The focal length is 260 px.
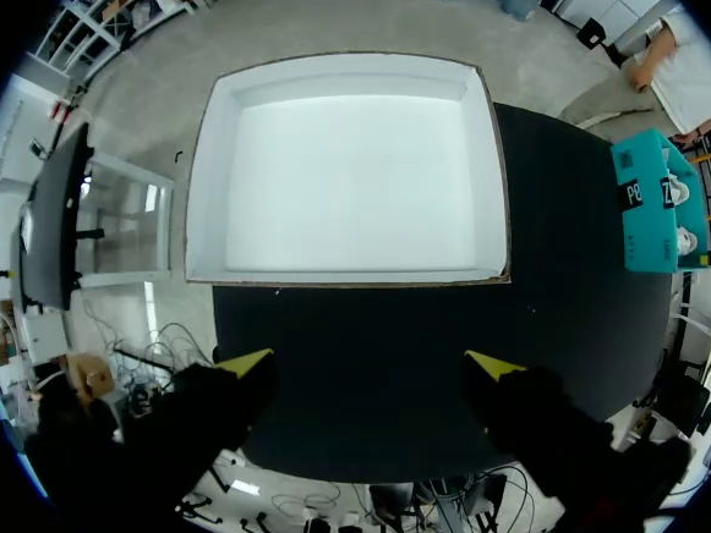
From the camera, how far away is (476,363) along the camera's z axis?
3.21 inches

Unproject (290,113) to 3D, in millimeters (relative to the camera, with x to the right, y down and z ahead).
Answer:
(-106, -246, 353)

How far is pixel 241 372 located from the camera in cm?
7.4

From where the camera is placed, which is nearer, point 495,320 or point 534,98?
point 495,320

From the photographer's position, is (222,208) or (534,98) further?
(534,98)

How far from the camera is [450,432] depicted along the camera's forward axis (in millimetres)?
354

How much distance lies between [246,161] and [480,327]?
0.442 m

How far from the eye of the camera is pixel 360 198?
0.352m

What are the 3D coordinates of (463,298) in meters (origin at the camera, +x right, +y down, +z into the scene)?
(0.155, 0.047, 0.348)

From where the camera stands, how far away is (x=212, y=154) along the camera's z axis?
11.69 inches

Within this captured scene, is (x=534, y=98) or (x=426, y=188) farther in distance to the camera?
(x=534, y=98)

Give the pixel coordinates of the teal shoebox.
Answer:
(644, 203)

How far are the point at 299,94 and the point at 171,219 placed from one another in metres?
1.303

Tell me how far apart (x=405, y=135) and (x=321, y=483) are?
1.777 m

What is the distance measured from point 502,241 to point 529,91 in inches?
62.52

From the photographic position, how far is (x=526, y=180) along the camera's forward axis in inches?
13.28

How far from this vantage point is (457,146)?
342 millimetres

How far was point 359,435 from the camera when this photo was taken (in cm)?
36.3
